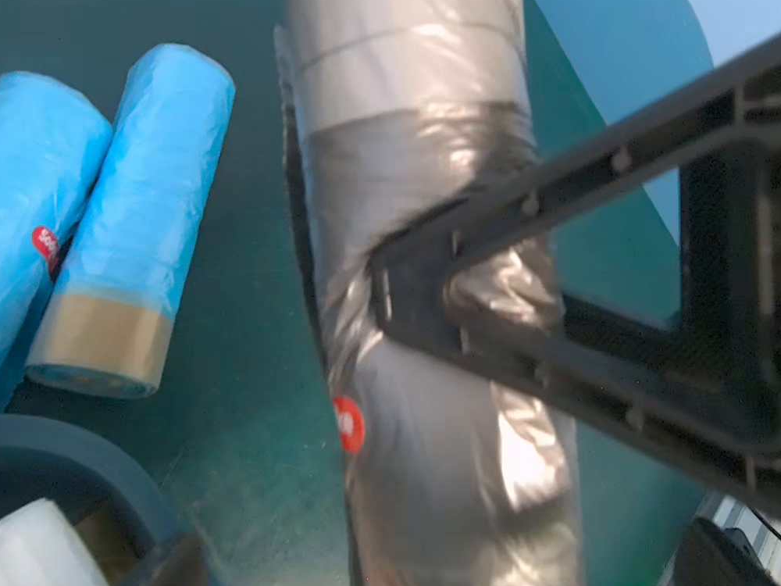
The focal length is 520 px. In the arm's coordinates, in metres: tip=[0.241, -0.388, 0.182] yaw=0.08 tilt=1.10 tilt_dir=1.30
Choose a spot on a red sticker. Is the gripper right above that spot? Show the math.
Red sticker: pixel (348, 417)
Where the gripper would land: (434, 530)
Gap right in the image ~ -0.016 m
Gap up in the image ~ 0.017 m
Image right, in the arm's axes = (cos(yaw), sin(yaw)) = (cos(0.08), sin(0.08)) = (0.997, 0.080)
Image up, in the arm's axes = (-sin(yaw), cos(yaw)) = (-0.080, 0.997)
Move = gap right * image right + gap up * image up = -0.016 * (0.997, 0.080) + 0.017 * (-0.080, 0.997) = (-0.017, 0.016) m
Target = tip + move = (0.241, -0.388) + (-0.017, 0.016) = (0.224, -0.372) m
Length of the move = sqrt((-0.017)**2 + 0.016**2) = 0.023 m
Lined up (within 0.02 m)? 0.023 >= 0.02, so no
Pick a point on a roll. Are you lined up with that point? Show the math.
Roll: pixel (98, 351)
Where the gripper would land: (434, 530)
Gap right in the image ~ -0.059 m
Gap up in the image ~ 0.056 m
Image right, in the arm's axes = (cos(yaw), sin(yaw)) = (cos(0.08), sin(0.08)) = (0.997, 0.080)
Image up, in the arm's axes = (-sin(yaw), cos(yaw)) = (-0.080, 0.997)
Move = gap right * image right + gap up * image up = -0.059 * (0.997, 0.080) + 0.056 * (-0.080, 0.997) = (-0.063, 0.051) m
Target = tip + move = (0.241, -0.388) + (-0.063, 0.051) = (0.178, -0.337) m
Length of the move = sqrt((-0.063)**2 + 0.051**2) = 0.081 m
Lined up (within 0.02 m)? 0.081 >= 0.02, so no
